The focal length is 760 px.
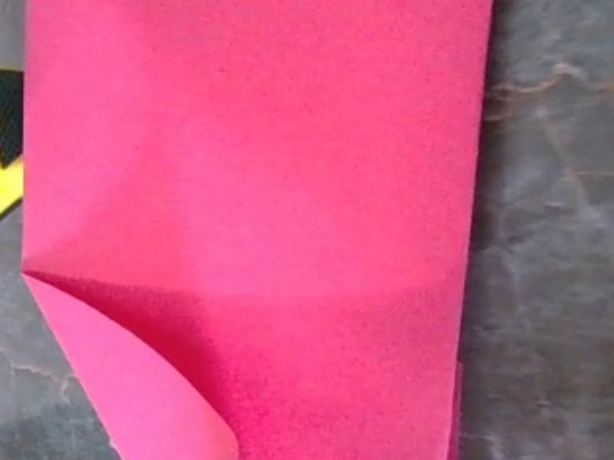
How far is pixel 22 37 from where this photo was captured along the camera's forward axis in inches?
8.84

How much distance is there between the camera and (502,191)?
0.105 meters

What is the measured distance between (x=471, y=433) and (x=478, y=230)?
0.029m

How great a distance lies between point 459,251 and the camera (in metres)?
0.107

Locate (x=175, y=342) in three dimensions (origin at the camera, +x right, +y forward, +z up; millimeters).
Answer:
(-24, 134, -20)

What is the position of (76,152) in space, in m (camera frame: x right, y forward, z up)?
(-0.045, 0.146, 0.015)

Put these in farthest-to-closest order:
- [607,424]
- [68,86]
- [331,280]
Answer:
[68,86]
[331,280]
[607,424]

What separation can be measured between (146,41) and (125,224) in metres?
0.034

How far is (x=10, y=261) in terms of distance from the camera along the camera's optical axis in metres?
0.243

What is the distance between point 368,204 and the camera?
0.372 ft

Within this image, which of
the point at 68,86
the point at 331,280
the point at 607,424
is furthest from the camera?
the point at 68,86

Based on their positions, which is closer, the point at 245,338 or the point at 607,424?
the point at 607,424

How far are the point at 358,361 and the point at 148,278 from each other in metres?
0.044

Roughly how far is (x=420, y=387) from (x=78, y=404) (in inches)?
5.13

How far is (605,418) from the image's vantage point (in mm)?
96

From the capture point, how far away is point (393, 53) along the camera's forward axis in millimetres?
110

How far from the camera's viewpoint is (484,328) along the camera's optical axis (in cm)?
10.8

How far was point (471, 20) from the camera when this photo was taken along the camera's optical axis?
0.341ft

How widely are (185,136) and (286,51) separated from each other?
2.5 cm

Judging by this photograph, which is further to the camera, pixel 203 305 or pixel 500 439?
pixel 203 305

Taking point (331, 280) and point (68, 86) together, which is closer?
point (331, 280)

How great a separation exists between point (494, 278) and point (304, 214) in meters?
0.031

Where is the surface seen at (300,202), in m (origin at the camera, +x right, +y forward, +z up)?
(-0.001, 0.120, 0.004)
